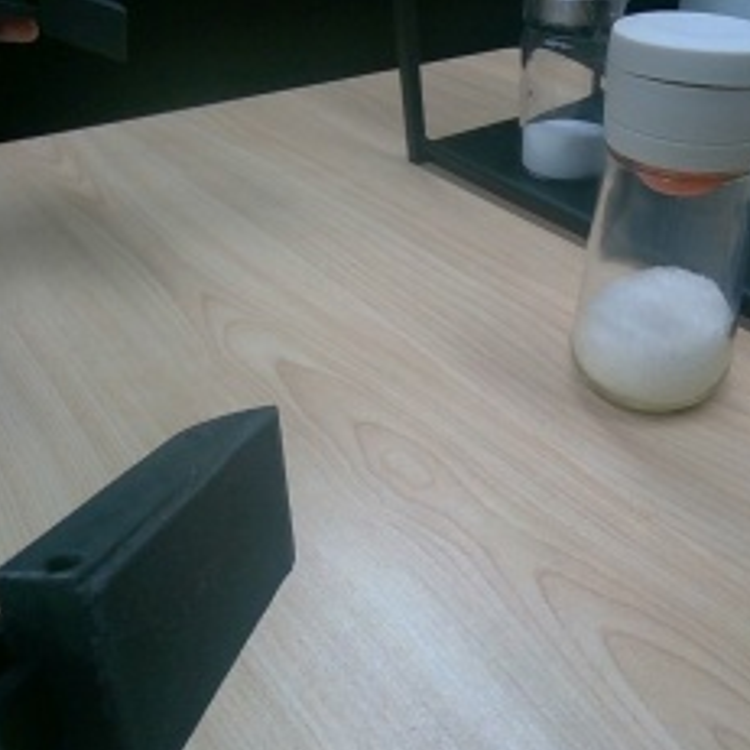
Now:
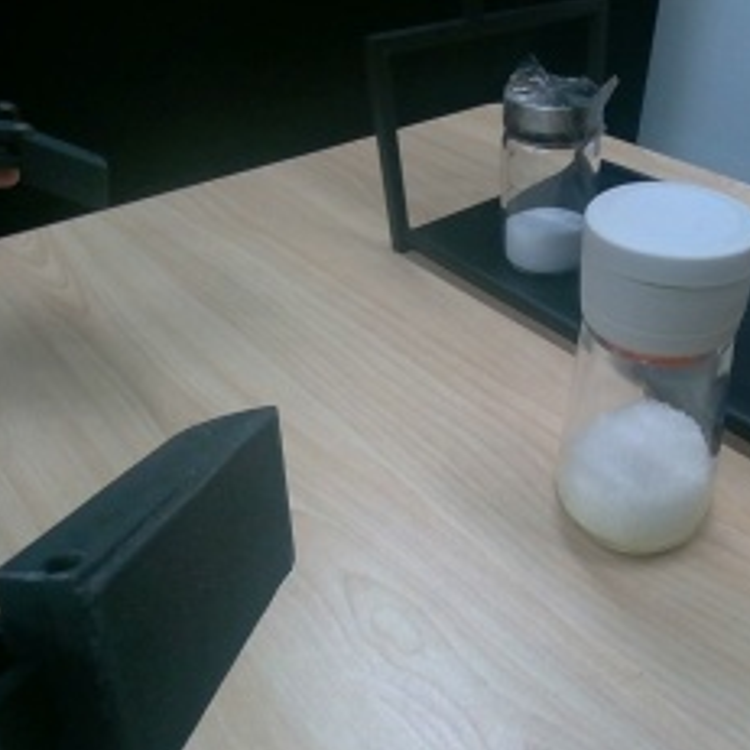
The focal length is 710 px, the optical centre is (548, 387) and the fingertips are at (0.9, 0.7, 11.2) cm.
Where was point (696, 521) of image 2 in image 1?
[714, 378]
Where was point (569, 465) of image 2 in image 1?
[586, 321]
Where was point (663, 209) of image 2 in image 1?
[693, 22]
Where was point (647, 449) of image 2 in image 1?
[666, 306]
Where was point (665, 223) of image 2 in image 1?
[694, 30]
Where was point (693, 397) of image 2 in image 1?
[712, 261]
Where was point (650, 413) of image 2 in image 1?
[669, 277]
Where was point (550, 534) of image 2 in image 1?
[564, 395]
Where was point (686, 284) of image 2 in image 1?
[714, 82]
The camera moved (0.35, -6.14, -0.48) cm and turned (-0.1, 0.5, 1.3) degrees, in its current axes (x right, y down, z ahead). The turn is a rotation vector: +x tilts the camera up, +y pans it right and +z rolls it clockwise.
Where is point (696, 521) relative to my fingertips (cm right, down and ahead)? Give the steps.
Match in image 1: (714, 378)
Lens distortion: small
Corrected for the turn = (714, 378) rotated by (0.1, -0.5, -1.3) degrees = (707, 373)
Parallax in y = 373 - 521 = -148 px
Pixels from centre = 373 - 387 = -14 px
Depth = (focal length * move down - pixels from centre * move ahead) / parallax = (710 * (-6.14) - (-14) * (-0.48)) / (-148) = (-4359.4 - 6.72) / (-148) = -4366.12 / (-148) = 29.5 cm
Right of the camera = (x - centre x) * depth / focal length = (696 - 548) * 29.5 / 710 = 6.1 cm
Down from the camera = (y - centre y) * depth / focal length = (521 - 387) * 29.5 / 710 = 5.6 cm
Offset = (right, down, depth) - fingertips = (6.1, 5.6, 29.5) - (0.9, 0.7, 11.2) = (5.2, 4.9, 18.3) cm
Between the fingers? no
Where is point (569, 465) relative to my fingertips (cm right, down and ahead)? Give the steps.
Match in image 1: (586, 321)
Lens distortion: small
Corrected for the turn = (586, 321) rotated by (0.1, -0.5, -1.3) degrees = (578, 319)
Parallax in y = 319 - 465 = -146 px
Pixels from centre = 319 - 387 = -68 px
Depth = (focal length * move down - pixels from centre * move ahead) / parallax = (710 * (-6.14) - (-68) * (-0.48)) / (-146) = (-4359.4 - 32.64) / (-146) = -4392.04 / (-146) = 30.1 cm
Right of the camera = (x - centre x) * depth / focal length = (569 - 548) * 30.1 / 710 = 0.9 cm
Down from the camera = (y - centre y) * depth / focal length = (465 - 387) * 30.1 / 710 = 3.3 cm
Offset = (right, down, depth) - fingertips = (0.9, 3.3, 30.1) - (0.9, 0.7, 11.2) = (0.0, 2.6, 18.9) cm
Between the fingers? no
